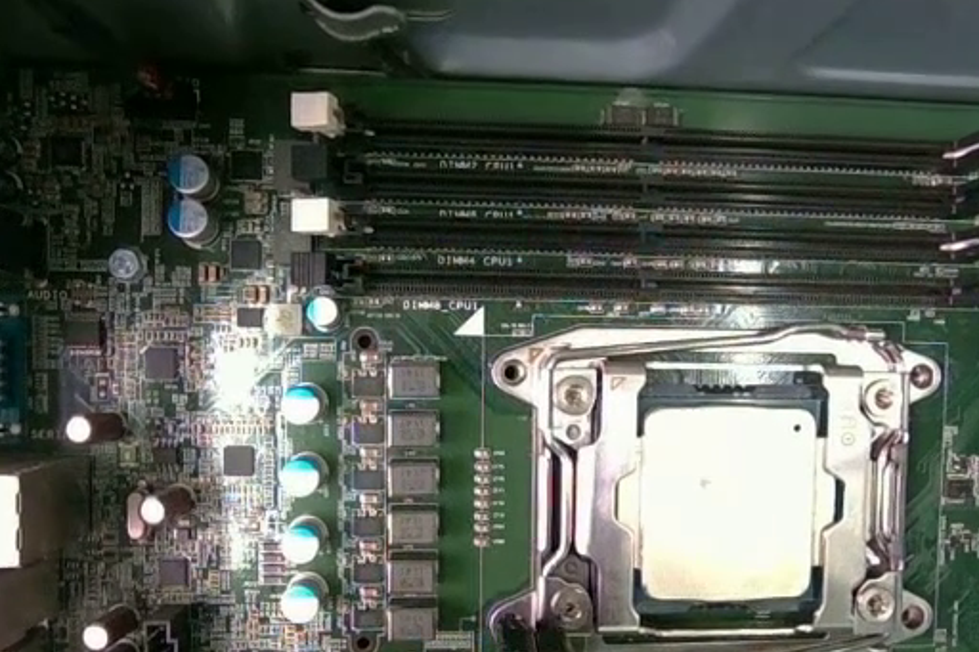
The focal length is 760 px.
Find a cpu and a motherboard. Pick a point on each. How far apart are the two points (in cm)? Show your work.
Cpu: at (729, 498), depth ~ 16.6 cm
Motherboard: at (134, 308), depth ~ 16.3 cm
Difference in the image plane ~ 13.6 cm
Depth difference = 16.6 - 16.3 = 0.3 cm
Straight-line distance = sqrt(difference in the image plane**2 + depth difference**2) = sqrt(13.6**2 + 0.3**2) = 13.6 cm
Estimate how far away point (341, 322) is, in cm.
16.5
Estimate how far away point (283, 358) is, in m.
0.166
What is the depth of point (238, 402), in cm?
16.5
